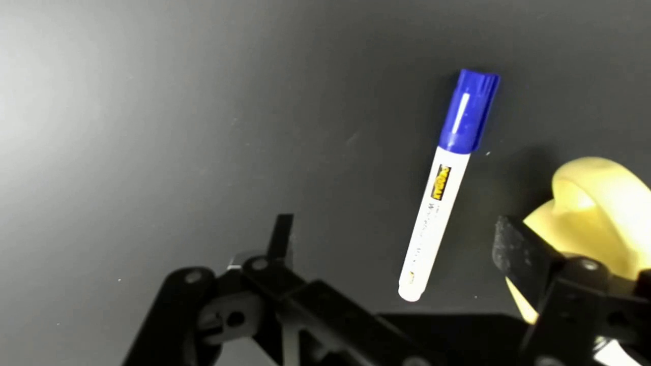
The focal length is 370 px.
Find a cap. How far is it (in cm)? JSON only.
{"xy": [462, 132], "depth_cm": 17.3}
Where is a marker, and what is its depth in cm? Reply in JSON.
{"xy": [478, 84], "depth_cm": 16.4}
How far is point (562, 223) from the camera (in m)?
0.175
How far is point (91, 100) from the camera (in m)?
0.193
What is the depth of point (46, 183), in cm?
21.7
